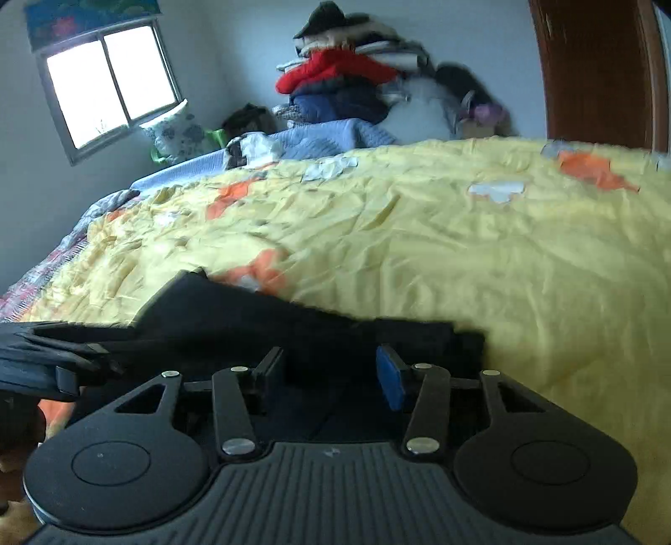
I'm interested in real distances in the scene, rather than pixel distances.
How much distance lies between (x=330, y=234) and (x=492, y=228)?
6.13 inches

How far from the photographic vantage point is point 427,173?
37.3 centimetres

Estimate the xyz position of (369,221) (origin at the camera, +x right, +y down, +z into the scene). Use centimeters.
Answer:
(3.6, -6.0, 31.1)

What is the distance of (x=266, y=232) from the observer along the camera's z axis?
0.36 m

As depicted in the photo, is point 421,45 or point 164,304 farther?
point 421,45

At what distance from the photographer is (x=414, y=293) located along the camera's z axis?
21.4 cm

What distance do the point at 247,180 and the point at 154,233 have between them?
0.687 feet

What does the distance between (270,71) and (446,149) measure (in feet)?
8.13

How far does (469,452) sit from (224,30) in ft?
10.54

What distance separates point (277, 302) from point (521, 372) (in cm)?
15.4

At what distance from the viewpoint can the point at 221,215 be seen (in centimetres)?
46.8

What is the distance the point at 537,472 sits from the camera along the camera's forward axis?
42mm

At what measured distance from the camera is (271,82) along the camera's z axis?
226.8cm

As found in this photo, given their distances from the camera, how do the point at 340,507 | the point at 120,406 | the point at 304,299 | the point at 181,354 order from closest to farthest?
the point at 340,507 < the point at 120,406 < the point at 181,354 < the point at 304,299

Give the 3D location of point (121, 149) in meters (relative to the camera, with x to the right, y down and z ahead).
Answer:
(-1.535, -0.962, 1.753)

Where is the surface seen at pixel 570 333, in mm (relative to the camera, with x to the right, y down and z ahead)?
(138, 30, 144)

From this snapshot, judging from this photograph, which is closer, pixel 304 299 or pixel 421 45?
pixel 304 299

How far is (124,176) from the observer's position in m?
1.81

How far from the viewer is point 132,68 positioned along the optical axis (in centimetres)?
167.0

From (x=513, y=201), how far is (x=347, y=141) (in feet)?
2.11

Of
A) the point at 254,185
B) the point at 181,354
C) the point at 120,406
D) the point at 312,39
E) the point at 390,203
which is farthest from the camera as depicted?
the point at 312,39

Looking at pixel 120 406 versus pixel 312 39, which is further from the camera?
pixel 312 39

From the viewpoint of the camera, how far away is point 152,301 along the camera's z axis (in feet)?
0.86
